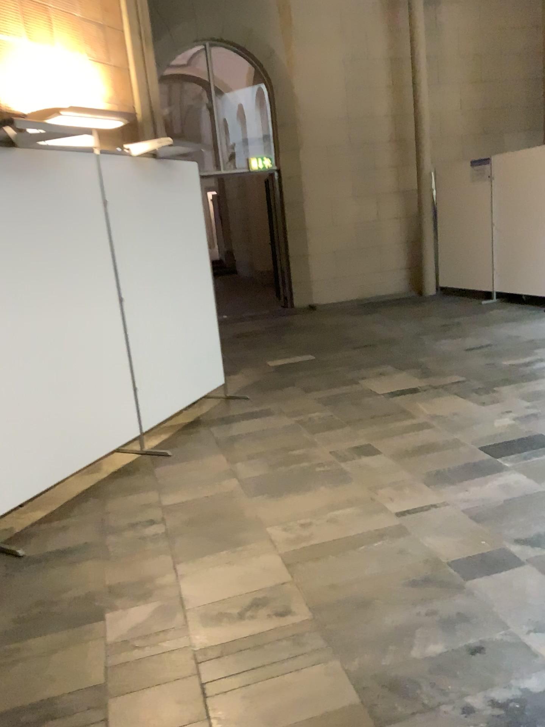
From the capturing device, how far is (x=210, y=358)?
4969mm

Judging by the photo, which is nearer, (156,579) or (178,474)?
(156,579)

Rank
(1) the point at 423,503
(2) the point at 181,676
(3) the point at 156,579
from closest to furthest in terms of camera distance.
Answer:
1. (2) the point at 181,676
2. (3) the point at 156,579
3. (1) the point at 423,503

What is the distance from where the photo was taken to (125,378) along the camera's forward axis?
3924 mm

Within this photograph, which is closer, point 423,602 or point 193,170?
point 423,602

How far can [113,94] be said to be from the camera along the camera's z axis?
4.21m

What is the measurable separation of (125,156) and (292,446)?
2.19m

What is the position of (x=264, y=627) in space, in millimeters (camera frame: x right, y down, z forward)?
(-35, 976, 2213)

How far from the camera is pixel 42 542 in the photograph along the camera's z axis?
300 cm

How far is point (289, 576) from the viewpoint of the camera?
2508 mm

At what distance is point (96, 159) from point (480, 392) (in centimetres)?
315

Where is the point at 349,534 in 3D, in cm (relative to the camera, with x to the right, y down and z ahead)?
(35, 79, 278)

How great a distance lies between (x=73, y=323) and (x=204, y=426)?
4.39ft

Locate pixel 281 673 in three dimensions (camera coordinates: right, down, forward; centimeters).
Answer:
(2, 103, 199)

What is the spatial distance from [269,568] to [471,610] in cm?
83

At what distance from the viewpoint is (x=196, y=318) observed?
15.6 feet

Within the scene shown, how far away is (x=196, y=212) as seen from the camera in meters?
4.73

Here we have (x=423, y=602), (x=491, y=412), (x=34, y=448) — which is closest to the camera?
(x=423, y=602)

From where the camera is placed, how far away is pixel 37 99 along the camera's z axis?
3.59m

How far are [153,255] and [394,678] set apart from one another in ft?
10.3

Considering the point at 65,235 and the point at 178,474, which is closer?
the point at 65,235

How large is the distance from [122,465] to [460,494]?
2.08 m

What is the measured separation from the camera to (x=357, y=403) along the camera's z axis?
459 cm
